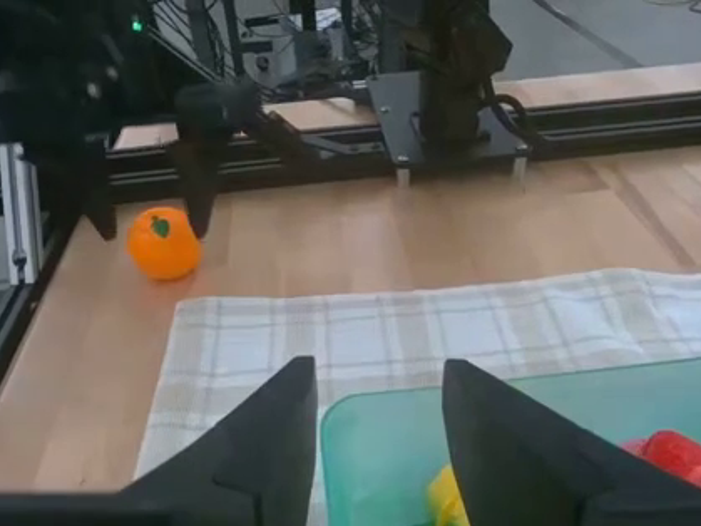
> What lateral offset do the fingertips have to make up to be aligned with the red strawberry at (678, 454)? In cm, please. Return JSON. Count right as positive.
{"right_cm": 13}
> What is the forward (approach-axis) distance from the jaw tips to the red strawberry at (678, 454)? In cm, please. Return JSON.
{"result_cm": 9}
